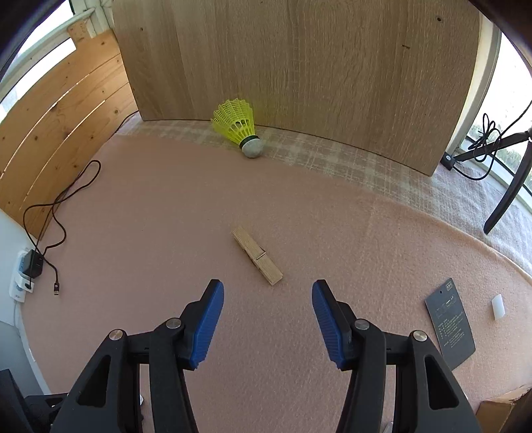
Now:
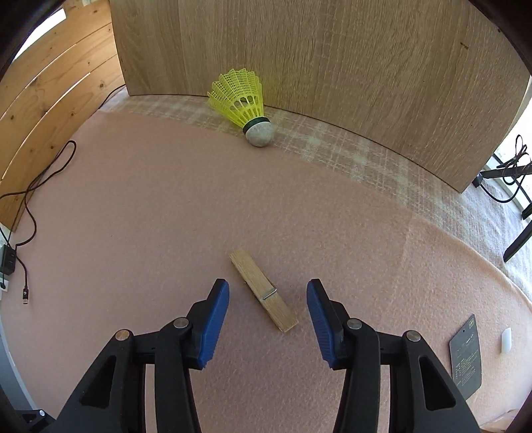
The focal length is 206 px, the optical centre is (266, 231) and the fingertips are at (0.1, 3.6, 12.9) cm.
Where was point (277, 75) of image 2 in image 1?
[263, 100]
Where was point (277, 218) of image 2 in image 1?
[266, 207]
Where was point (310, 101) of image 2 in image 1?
[290, 118]
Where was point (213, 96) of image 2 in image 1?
[215, 122]
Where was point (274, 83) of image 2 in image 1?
[262, 106]
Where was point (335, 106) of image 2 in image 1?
[310, 119]
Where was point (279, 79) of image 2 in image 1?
[265, 103]
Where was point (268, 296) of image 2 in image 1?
[259, 257]
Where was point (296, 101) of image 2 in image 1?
[280, 119]
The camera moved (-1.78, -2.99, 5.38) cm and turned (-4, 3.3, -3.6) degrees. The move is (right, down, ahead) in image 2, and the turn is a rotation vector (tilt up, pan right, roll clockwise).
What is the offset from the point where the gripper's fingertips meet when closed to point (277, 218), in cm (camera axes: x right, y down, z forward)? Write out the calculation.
Match in image 1: (266, 207)
Lens distortion: small
Without the rotation = (266, 207) rotated by (4, -3.3, 3.6) degrees = (256, 192)
Shift in y = 192 - 218 = -26 px
Pixels from centre = 192 - 231 = -39 px
Depth = (focal length * move down - pixels from centre * move ahead) / shift = (206 * (-2.99) - (-39) * 5.38) / (-26) = (-615.94 - (-209.82)) / (-26) = -406.12 / (-26) = 15.6 cm
Right of the camera = (x - centre x) * depth / focal length = (277 - 266) * 15.6 / 206 = 0.8 cm
Down from the camera = (y - centre y) * depth / focal length = (218 - 231) * 15.6 / 206 = -1.0 cm
Offset = (right, down, depth) - fingertips = (0.8, -1.0, 15.6) - (0.1, 3.6, 12.9) = (0.7, -4.6, 2.7) cm
Would closing now pinch that exact spot? no
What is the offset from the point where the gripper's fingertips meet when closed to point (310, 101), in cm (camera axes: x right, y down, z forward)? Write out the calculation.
Match in image 1: (290, 118)
Lens distortion: too large to triangulate
Depth by eye ≈ 18.2 cm
Right of the camera ≈ 4.5 cm
Down from the camera ≈ -13.7 cm
Offset = (right, down, depth) - fingertips = (4.5, -13.7, 18.2) - (0.1, 3.6, 12.9) = (4.4, -17.3, 5.3) cm
Would closing now pinch that exact spot? no
